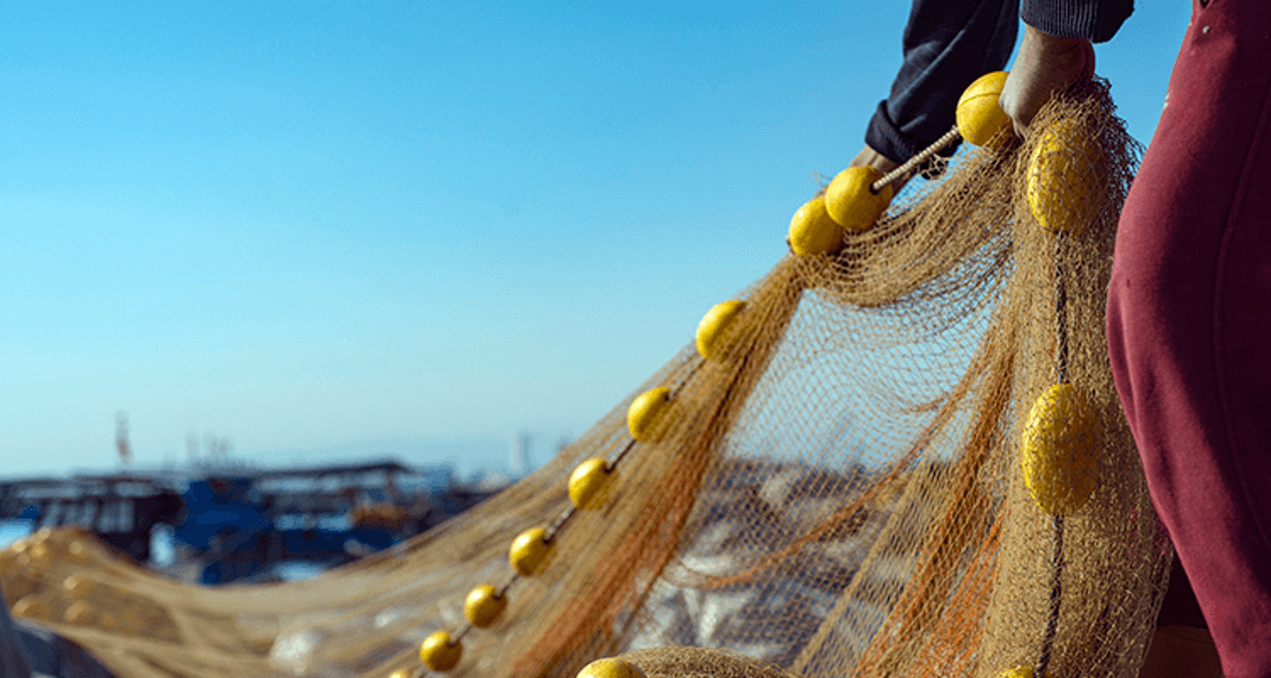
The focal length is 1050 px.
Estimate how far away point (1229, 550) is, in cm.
73.5
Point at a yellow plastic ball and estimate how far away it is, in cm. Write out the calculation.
Position in the image: (1061, 450)
Opposite edges: (1060, 514), (1063, 383)
Size in pixels = sqrt((1063 - 1060)^2 + (514 - 383)^2) = 131 px
True size: about 11.0 cm
Distance from the camera = focal length * true size / size in pixels = 1050 * 11.0 / 131 = 88.2 cm
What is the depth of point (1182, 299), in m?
0.733
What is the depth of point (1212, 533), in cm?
74.1
